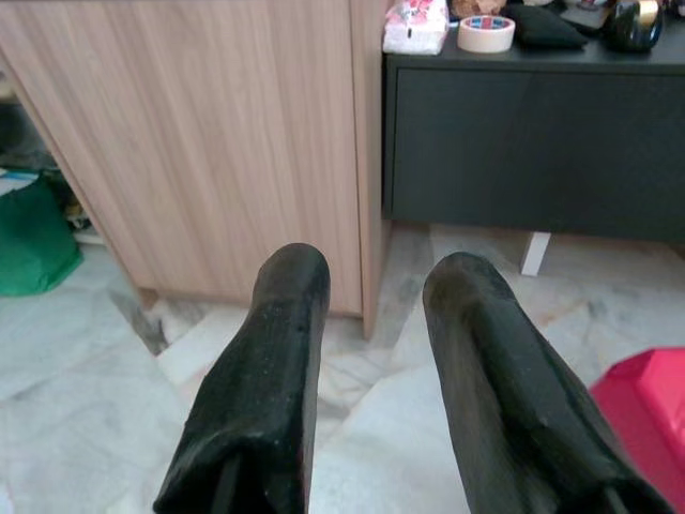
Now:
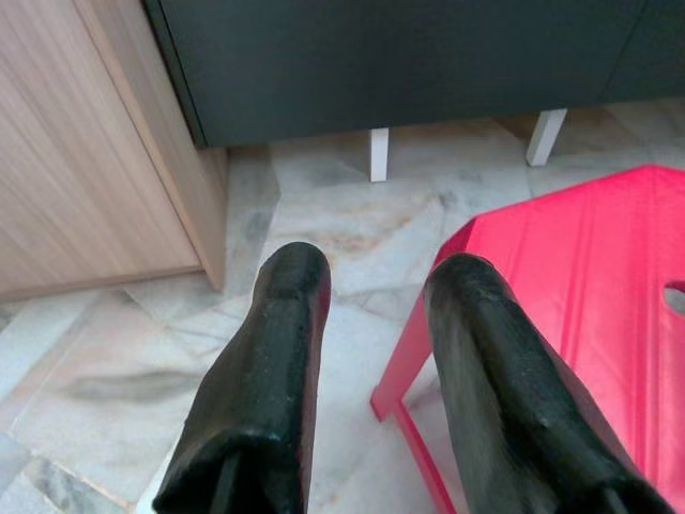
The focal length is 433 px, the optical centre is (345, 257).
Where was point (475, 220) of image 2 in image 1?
[653, 352]
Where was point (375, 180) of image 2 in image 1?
[525, 274]
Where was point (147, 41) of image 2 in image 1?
[378, 135]
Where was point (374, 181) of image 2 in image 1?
[524, 274]
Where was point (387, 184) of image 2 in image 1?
[537, 280]
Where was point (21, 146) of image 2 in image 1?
[274, 197]
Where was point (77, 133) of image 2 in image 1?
[315, 196]
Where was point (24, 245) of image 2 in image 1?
[240, 265]
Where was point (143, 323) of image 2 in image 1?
hidden
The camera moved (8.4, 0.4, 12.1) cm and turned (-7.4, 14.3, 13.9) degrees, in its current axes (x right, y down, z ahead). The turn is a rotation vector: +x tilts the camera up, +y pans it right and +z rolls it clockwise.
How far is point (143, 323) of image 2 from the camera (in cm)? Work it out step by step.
Same point in image 1: hidden, so can't triangulate
Depth ≈ 81.3 cm
